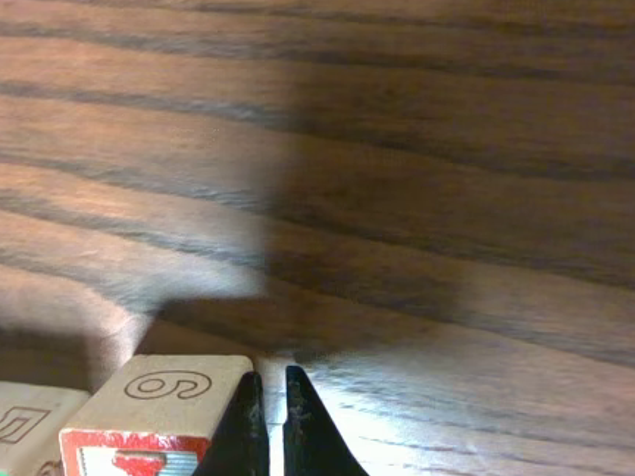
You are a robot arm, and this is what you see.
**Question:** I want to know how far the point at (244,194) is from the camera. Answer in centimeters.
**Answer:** about 9.9 cm

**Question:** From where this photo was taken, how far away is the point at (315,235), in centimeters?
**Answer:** about 10.0 cm

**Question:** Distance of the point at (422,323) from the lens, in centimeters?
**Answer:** about 10.2 cm

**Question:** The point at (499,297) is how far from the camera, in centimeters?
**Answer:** about 9.9 cm

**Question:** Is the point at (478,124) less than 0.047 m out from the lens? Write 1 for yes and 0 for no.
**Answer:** 0

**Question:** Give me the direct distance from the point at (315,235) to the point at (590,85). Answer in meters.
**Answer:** about 0.056 m

